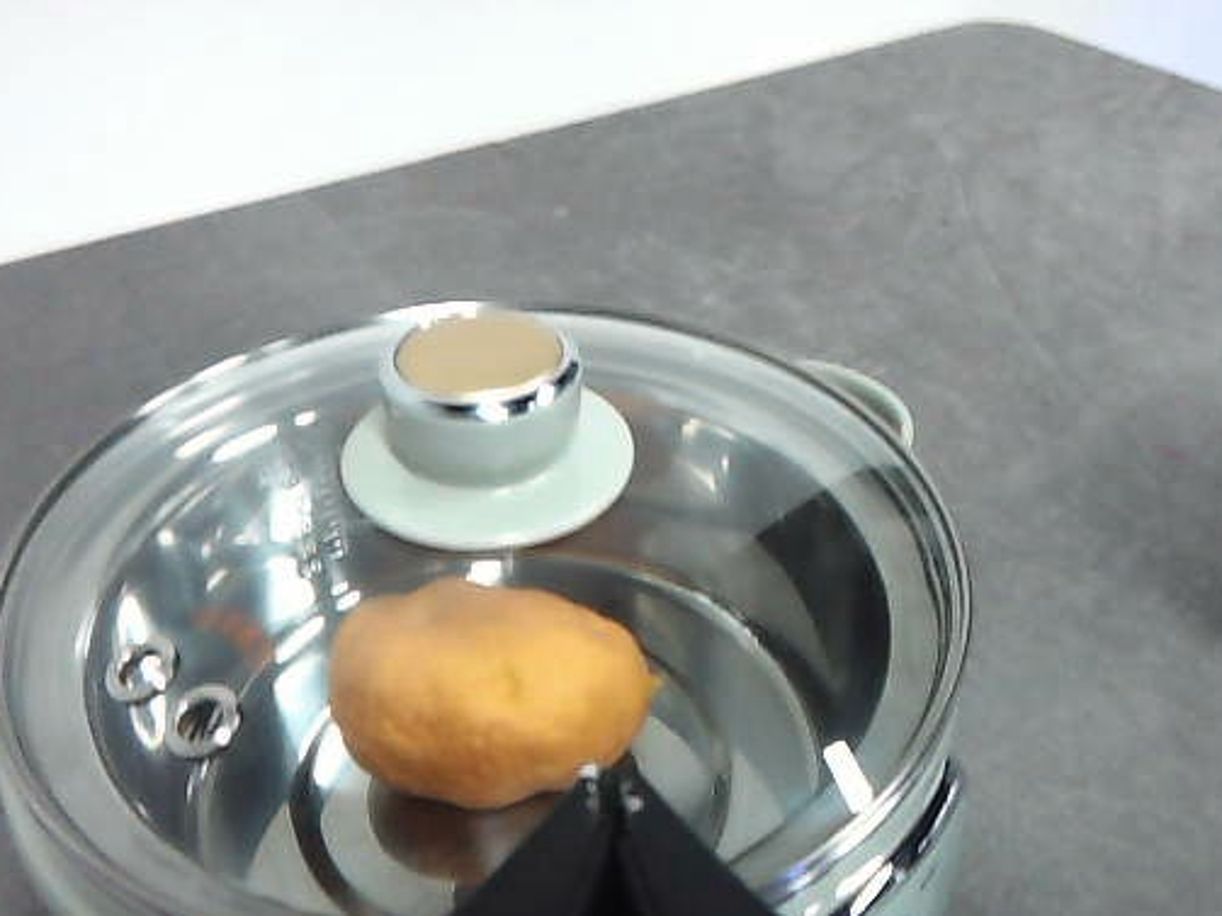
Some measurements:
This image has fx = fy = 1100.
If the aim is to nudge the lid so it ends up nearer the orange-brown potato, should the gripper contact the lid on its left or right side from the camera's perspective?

Right.

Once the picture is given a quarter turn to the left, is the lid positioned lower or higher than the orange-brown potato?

Higher.

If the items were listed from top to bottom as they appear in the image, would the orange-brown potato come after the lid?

Yes.

